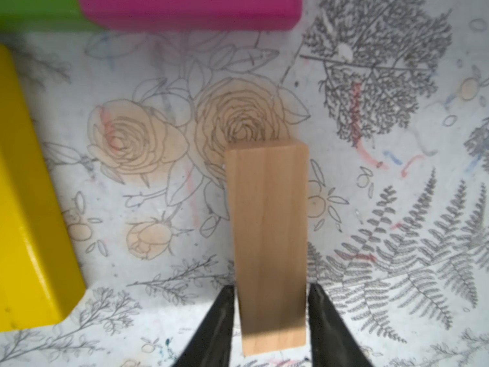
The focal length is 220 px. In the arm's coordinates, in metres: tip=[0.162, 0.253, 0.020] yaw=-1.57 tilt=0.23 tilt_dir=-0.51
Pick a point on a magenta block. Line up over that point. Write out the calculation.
Magenta block: at (123, 3)
Where the gripper would land: (272, 296)
Error right in the picture ≈ -0.041 m
Error up in the picture ≈ 0.098 m
Picture right, in the arm's axes = (cos(yaw), sin(yaw)) = (cos(-1.57), sin(-1.57)) = (0.001, -1.000)
Picture up, in the arm's axes = (-sin(yaw), cos(yaw)) = (1.000, 0.001)
Move = error right × picture right + error up × picture up = -0.041 × (0.001, -1.000) + 0.098 × (1.000, 0.001) = (0.098, 0.041) m
Target = tip + move = (0.162, 0.253) + (0.098, 0.041) = (0.260, 0.294) m
Length of the move = √(0.098² + 0.041²) = 0.106 m
Lined up before moving (within 0.02 m)? 0.106 ≥ 0.02, so no
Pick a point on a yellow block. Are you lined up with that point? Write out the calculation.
Yellow block: at (24, 287)
Where the gripper would land: (272, 296)
Error right in the picture ≈ -0.090 m
Error up in the picture ≈ 0.016 m
Picture right, in the arm's axes = (cos(yaw), sin(yaw)) = (cos(-1.57), sin(-1.57)) = (0.001, -1.000)
Picture up, in the arm's axes = (-sin(yaw), cos(yaw)) = (1.000, 0.001)
Move = error right × picture right + error up × picture up = -0.090 × (0.001, -1.000) + 0.016 × (1.000, 0.001) = (0.016, 0.090) m
Target = tip + move = (0.162, 0.253) + (0.016, 0.090) = (0.178, 0.343) m
Length of the move = √(0.016² + 0.090²) = 0.091 m
Lined up (within 0.02 m)? 0.091 ≥ 0.02, so no
